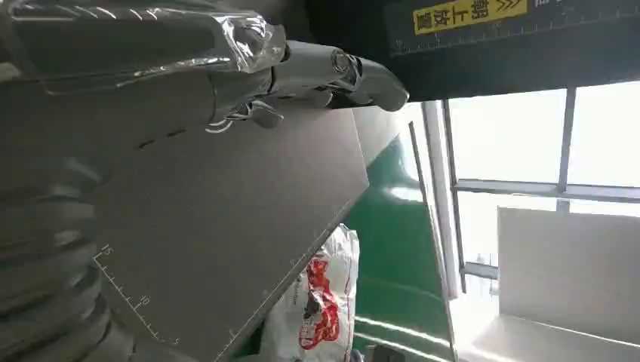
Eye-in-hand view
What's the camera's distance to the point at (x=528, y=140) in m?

2.28m

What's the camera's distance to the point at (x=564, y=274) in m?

2.18m

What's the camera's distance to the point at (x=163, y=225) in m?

0.23m

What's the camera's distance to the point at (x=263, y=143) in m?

0.32m

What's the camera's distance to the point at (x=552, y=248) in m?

2.15m

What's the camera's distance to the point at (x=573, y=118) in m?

2.06m

